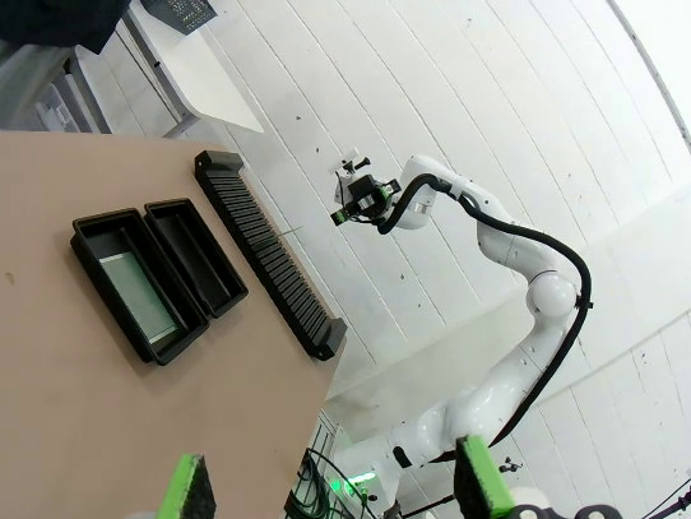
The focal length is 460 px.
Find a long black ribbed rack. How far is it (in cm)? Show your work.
Location: (319, 332)
Endpoints: (207, 152), (335, 353)
Apparent size = sqrt((335 - 207)**2 + (353 - 152)**2) = 238 px
True size ~ 46.1 cm
Distance from the camera = focal length * true size / apparent size = 460 * 46.1 / 238 = 89.1 cm
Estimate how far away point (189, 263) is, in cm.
66.1
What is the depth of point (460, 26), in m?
1.702
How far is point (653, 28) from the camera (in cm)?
148.5
